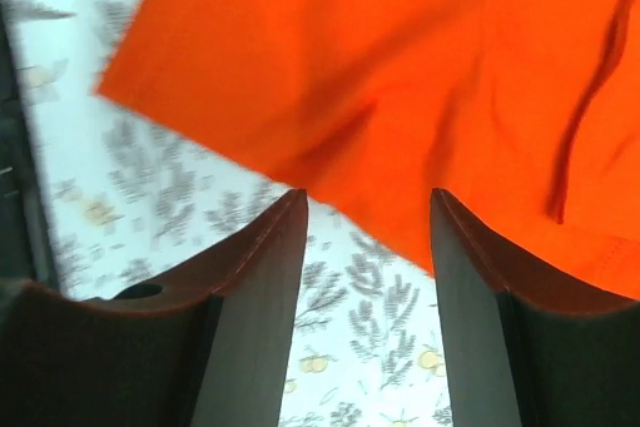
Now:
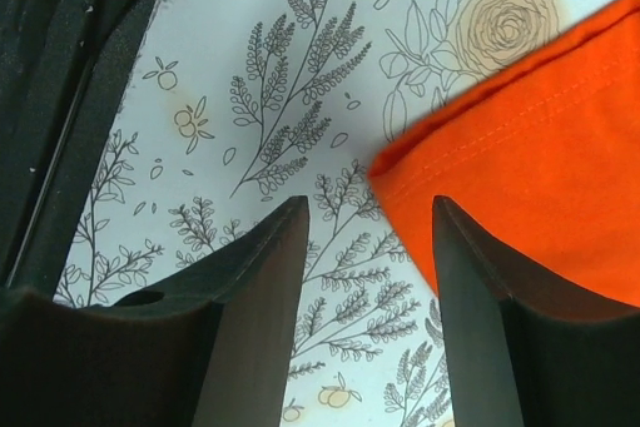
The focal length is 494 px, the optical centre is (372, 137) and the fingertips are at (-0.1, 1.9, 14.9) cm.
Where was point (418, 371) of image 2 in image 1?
[371, 324]
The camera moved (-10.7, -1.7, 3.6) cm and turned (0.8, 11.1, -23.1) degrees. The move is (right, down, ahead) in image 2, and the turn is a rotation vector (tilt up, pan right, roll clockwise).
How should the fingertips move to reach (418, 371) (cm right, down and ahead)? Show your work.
In image 1: (371, 324)
Lens distortion: small
Without the rotation = (371, 324) rotated by (-0.8, -11.1, 23.1) degrees = (198, 303)
Parallax in x = 198 - 418 = -220 px
Pixels from centre = 198 - 372 = -174 px
Depth = (focal length · move right - pixels from centre · move ahead) / parallax = (494 · (-10.7) - (-174) · 3.6) / (-220) = (-5285.8 - (-626.4)) / (-220) = -4659.4 / (-220) = 21.2 cm
Right of the camera = (x - centre x) · depth / focal length = (418 - 372) · 21.2 / 494 = 2.0 cm
Down from the camera = (y - centre y) · depth / focal length = (371 - 137) · 21.2 / 494 = 10.0 cm
Offset = (right, down, depth) - fingertips = (2.0, 10.0, 21.2) - (-0.1, 1.9, 14.9) = (2.1, 8.1, 6.3) cm
Between the fingers? no
